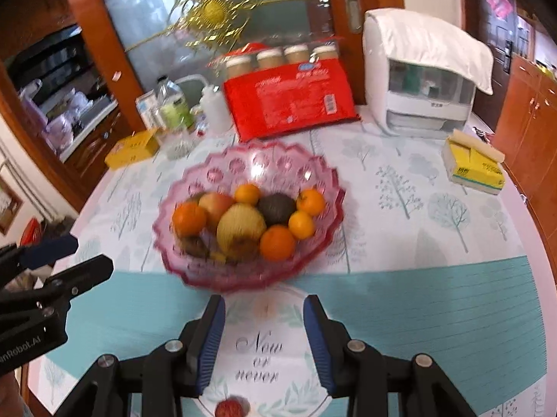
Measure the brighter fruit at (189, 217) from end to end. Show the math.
Physical size ≈ 4.5 cm
Edges: (189, 201), (189, 236)
Size in pixels = 236 - 201 = 35 px
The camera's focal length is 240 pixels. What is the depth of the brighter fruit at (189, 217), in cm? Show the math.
Depth = focal length · physical size / size in pixels = 240 · 4.5 / 35 = 30.9 cm
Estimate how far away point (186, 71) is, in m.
0.54
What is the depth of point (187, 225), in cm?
28.6
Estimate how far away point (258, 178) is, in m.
0.40
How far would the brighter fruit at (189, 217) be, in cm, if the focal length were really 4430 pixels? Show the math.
Depth = focal length · physical size / size in pixels = 4430 · 4.5 / 35 = 569.6 cm
